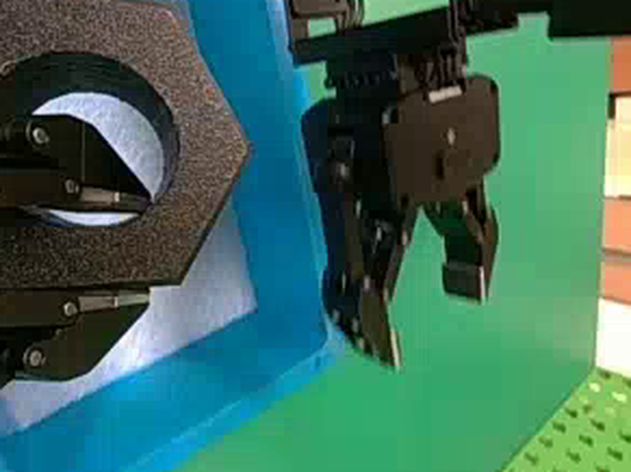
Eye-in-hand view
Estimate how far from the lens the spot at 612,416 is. 83.8 cm
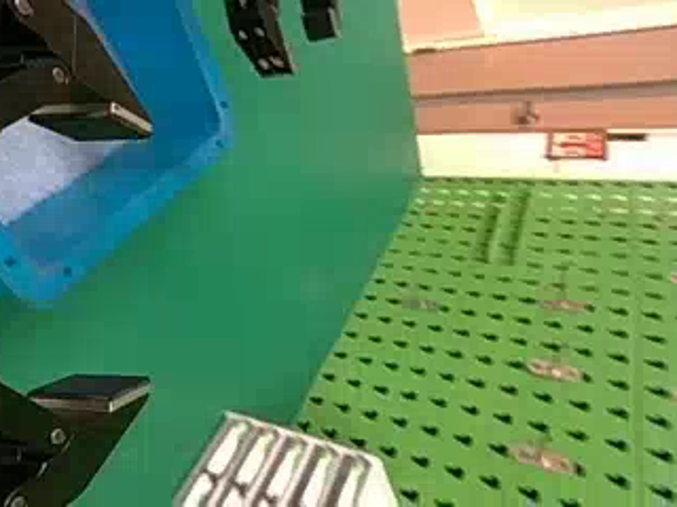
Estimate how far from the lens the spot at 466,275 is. 91.0 cm
